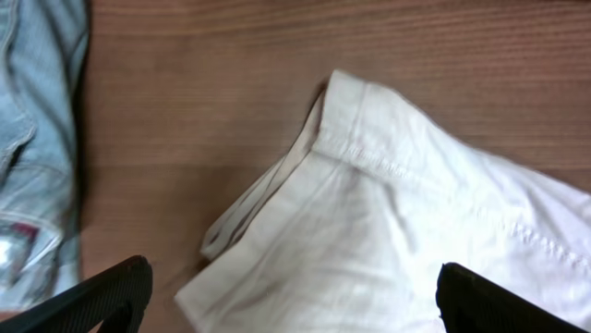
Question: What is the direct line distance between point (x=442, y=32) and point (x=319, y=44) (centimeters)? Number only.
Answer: 11.8

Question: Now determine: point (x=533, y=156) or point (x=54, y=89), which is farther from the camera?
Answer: point (x=533, y=156)

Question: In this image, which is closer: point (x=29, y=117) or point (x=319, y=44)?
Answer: point (x=29, y=117)

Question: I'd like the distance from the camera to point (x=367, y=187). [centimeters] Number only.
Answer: 27.6

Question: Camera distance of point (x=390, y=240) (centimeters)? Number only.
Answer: 27.4

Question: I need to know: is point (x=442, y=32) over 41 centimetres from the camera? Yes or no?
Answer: no

